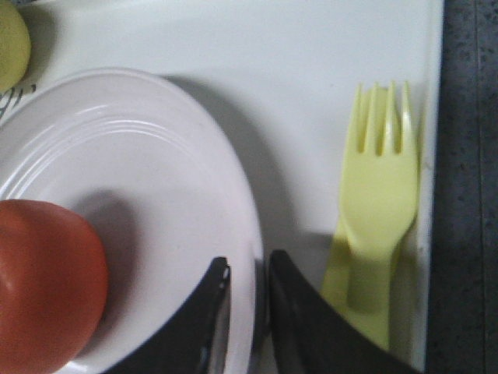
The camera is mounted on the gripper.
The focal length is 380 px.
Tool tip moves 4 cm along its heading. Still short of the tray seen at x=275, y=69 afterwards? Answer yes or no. Yes.
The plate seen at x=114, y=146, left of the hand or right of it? left
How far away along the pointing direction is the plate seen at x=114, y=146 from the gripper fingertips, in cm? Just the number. 8.3
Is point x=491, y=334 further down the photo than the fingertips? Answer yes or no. Yes.
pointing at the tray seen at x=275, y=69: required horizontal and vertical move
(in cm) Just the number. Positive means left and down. -1.0, -5.6
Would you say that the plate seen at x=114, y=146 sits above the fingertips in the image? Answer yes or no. Yes.
